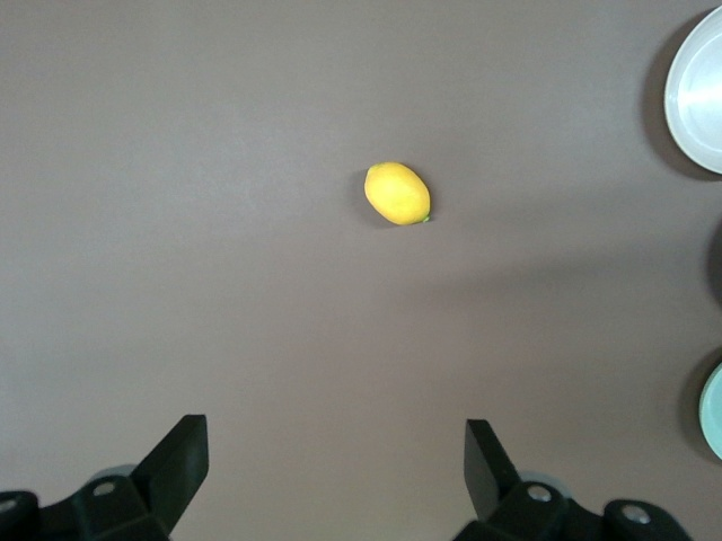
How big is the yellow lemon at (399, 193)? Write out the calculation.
Real size ≈ 7.7 cm
Opposite edges: (364, 193), (430, 193)
Size in the image = 430 - 364 = 66 px
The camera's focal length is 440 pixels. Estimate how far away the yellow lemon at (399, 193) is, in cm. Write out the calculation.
Distance from the camera = focal length × real size / size in the image = 440 × 7.7 / 66 = 51.3 cm
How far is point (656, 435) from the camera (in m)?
0.600
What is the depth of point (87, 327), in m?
0.612
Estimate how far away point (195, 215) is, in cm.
57.4
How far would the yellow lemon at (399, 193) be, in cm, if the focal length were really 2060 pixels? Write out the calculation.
Distance from the camera = focal length × real size / size in the image = 2060 × 7.7 / 66 = 240.3 cm
